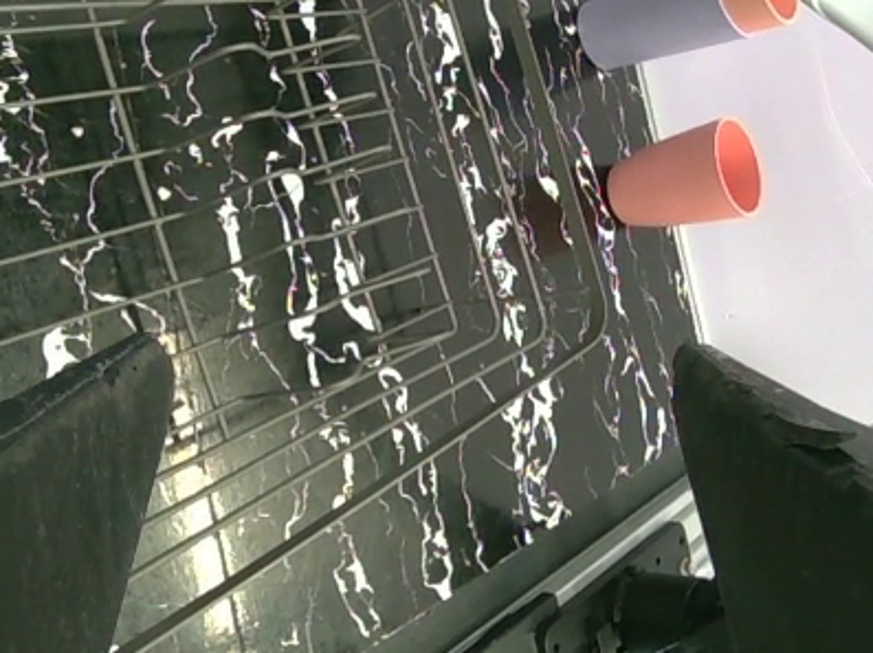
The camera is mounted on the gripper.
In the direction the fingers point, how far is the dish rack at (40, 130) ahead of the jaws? 0.201 m
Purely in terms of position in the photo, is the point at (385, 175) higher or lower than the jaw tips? Higher
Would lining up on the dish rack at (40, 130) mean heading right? No
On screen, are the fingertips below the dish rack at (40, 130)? Yes
